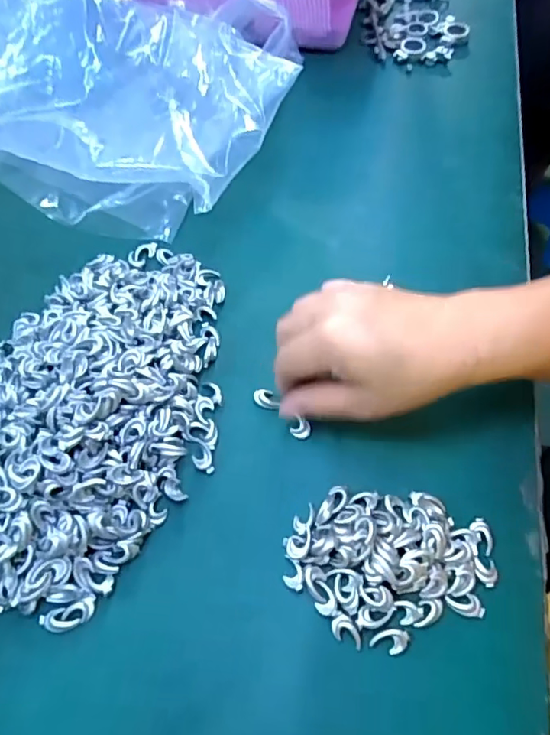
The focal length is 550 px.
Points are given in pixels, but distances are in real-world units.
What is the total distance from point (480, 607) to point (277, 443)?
5.82 inches

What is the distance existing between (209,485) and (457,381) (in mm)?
161

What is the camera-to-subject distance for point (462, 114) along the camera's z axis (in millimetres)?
500

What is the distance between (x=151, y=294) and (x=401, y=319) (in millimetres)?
194

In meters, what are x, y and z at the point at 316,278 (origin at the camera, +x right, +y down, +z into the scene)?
(0.034, -0.070, 0.425)

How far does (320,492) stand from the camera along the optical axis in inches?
13.07

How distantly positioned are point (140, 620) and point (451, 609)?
16.9 cm

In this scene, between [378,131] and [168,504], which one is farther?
[378,131]

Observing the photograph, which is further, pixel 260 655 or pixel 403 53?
pixel 403 53

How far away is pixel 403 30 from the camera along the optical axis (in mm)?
545

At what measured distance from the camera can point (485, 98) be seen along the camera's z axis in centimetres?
50.6

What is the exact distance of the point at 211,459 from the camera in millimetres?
347

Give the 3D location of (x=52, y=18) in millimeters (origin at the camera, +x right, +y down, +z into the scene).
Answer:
(-188, -297, 469)

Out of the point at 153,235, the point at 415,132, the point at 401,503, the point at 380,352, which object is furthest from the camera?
the point at 415,132

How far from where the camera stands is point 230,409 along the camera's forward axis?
364 millimetres

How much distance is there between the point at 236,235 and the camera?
43.9 centimetres

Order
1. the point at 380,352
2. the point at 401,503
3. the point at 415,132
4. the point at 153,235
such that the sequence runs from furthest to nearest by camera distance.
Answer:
the point at 415,132
the point at 153,235
the point at 401,503
the point at 380,352

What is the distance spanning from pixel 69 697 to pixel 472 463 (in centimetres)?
25.5

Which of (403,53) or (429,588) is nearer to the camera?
(429,588)

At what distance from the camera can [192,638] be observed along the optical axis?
300 mm

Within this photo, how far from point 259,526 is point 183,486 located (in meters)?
0.05

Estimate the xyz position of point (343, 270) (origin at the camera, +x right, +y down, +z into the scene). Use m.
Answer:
(0.055, -0.078, 0.430)

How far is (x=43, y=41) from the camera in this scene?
0.47 m
